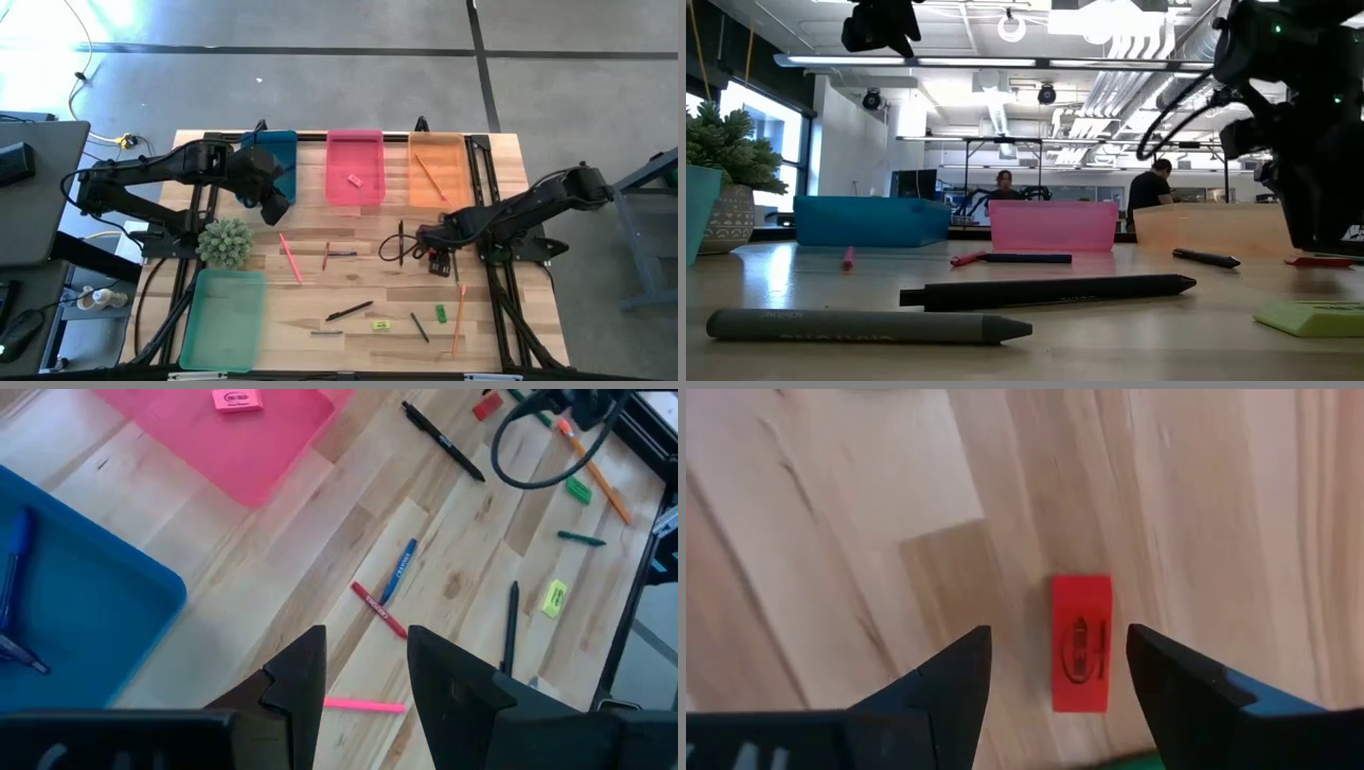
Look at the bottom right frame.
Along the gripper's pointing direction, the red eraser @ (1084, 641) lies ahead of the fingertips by 0.9 cm.
